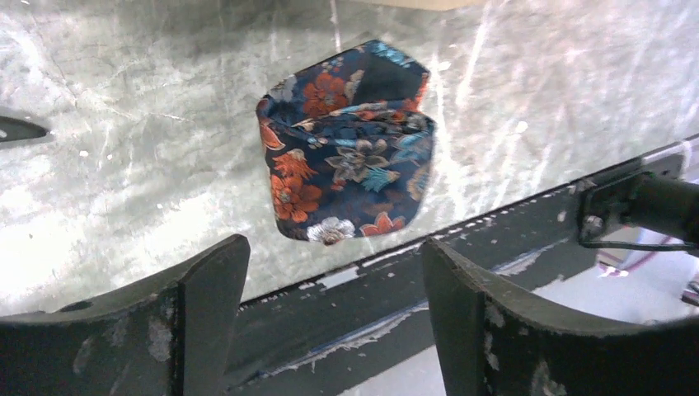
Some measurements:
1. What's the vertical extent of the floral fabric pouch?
It stands 67 mm high.
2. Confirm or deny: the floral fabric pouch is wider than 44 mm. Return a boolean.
True
